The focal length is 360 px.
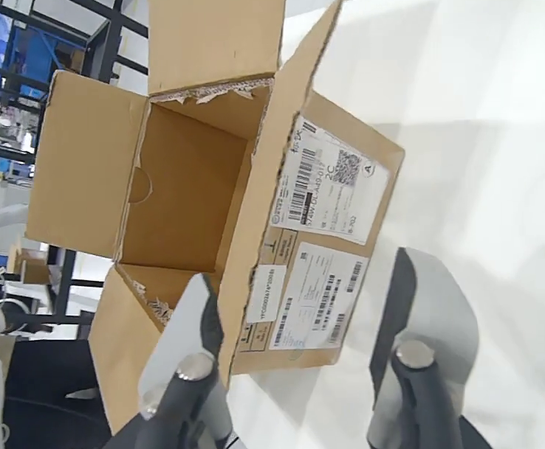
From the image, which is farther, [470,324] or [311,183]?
[311,183]

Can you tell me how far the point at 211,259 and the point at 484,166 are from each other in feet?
1.297

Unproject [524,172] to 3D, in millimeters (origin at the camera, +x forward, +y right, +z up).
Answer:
(249, 190, 39)

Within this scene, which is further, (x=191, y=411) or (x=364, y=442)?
(x=364, y=442)

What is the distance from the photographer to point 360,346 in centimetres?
34.7

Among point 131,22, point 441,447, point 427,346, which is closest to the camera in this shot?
point 441,447

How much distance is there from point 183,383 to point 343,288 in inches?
10.74

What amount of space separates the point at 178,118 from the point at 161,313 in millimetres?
259

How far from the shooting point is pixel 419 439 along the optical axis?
61mm

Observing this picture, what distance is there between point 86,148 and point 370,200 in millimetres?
368

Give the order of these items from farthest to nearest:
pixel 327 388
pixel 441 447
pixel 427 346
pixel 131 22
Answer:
pixel 131 22, pixel 327 388, pixel 427 346, pixel 441 447

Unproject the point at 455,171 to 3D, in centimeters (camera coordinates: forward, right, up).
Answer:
(29.6, 15.9, 4.5)

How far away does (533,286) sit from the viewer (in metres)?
0.230

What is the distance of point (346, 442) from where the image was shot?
1.116 feet

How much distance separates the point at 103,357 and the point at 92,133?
27.6 centimetres

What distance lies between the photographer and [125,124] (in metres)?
0.481

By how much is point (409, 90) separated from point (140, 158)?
333mm

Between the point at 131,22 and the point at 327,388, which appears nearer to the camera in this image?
the point at 327,388

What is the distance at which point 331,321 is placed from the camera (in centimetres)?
34.2

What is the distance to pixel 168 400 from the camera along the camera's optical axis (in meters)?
0.077

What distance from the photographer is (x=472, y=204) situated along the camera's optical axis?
278 mm

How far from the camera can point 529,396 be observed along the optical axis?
21.8 cm

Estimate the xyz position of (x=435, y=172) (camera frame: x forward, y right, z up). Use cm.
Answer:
(31.2, 14.7, 4.5)
